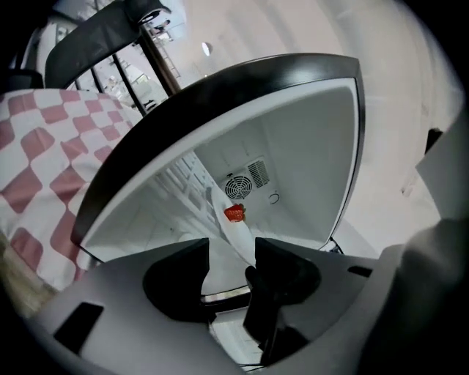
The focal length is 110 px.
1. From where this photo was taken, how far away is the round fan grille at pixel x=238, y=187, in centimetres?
30.8 centimetres
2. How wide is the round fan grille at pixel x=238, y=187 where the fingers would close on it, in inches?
3.0 inches
